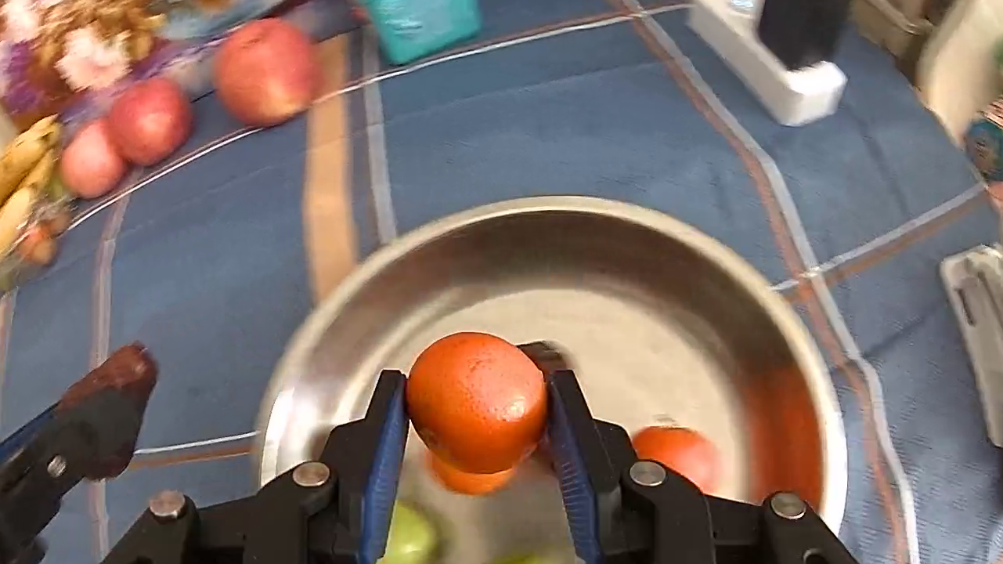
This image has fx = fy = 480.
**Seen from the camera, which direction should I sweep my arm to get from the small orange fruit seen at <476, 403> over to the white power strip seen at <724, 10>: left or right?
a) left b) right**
b

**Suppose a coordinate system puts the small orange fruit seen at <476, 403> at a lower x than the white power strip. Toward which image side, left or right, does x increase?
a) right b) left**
a

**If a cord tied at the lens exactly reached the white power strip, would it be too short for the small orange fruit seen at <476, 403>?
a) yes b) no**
b

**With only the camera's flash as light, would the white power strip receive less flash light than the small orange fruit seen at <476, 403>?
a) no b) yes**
b

